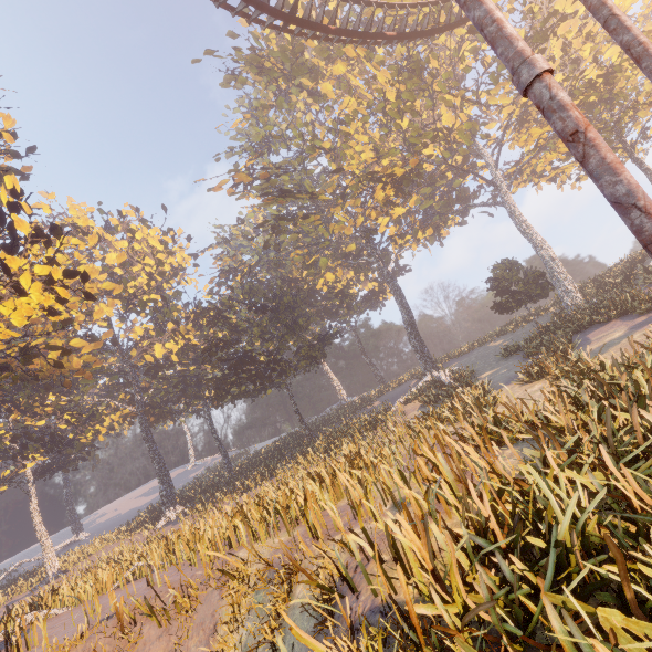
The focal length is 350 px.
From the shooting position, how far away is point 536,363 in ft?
56.0

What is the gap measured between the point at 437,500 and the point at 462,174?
35.5 metres

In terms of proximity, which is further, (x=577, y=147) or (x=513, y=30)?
(x=513, y=30)

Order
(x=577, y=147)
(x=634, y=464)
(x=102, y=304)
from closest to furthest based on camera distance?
(x=577, y=147) < (x=634, y=464) < (x=102, y=304)

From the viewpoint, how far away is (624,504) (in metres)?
3.52

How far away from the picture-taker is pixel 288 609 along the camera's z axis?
7.01m

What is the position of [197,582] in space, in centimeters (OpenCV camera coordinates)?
(-335, 669, 919)

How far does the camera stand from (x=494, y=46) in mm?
2463

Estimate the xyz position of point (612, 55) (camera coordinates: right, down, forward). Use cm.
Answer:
(2110, -1987, 2615)

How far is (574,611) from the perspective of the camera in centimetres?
327

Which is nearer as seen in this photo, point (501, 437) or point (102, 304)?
point (501, 437)

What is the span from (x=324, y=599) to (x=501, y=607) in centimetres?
373

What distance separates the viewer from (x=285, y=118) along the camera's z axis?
120 feet

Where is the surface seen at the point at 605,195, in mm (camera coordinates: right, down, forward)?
(1697, -796, 2161)

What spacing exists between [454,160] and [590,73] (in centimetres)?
1153

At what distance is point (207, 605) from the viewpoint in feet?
27.9

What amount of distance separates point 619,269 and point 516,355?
42.8 feet

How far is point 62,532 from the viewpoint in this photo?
71970mm

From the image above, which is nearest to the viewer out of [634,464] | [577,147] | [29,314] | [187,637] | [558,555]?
[577,147]

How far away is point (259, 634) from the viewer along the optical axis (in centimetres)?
698

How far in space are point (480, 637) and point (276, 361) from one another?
1102 inches

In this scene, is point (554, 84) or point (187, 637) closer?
point (554, 84)

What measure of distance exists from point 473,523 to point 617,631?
2222 millimetres
